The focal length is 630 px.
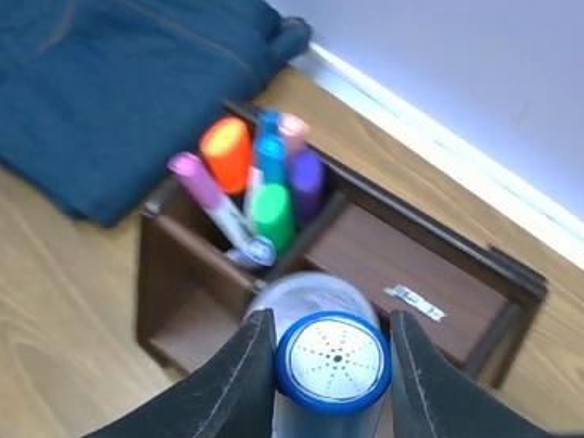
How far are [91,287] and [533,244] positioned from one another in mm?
321

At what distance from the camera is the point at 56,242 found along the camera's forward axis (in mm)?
490

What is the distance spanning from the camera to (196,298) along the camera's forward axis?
1.294 feet

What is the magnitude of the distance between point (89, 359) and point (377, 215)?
9.37 inches

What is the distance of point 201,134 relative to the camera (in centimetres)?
49.6

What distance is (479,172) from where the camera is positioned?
1.601ft

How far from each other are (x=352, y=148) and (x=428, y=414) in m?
0.43

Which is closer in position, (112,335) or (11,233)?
(112,335)

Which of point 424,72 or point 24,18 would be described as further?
point 24,18

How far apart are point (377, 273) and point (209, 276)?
0.10 meters

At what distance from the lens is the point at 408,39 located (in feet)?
1.57

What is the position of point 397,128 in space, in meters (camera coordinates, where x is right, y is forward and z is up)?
(0.087, 0.515, 0.075)

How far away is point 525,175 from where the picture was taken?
1.534 feet

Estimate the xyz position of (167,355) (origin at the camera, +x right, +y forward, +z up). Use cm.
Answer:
(-7.4, 38.0, -8.2)

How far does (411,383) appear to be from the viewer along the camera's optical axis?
3.78 inches

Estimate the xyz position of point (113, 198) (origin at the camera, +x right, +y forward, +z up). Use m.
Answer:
(-0.128, 0.470, 0.015)

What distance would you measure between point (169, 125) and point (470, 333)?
0.993ft

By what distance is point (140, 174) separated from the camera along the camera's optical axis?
0.48 m

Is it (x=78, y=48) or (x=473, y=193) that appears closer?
(x=473, y=193)

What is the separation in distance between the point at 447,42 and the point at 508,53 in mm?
52

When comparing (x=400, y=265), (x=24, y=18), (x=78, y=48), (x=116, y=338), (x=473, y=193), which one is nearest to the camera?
(x=400, y=265)

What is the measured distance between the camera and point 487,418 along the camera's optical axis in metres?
0.08

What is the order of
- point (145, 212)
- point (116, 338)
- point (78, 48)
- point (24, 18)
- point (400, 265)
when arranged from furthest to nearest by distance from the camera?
1. point (24, 18)
2. point (78, 48)
3. point (116, 338)
4. point (145, 212)
5. point (400, 265)
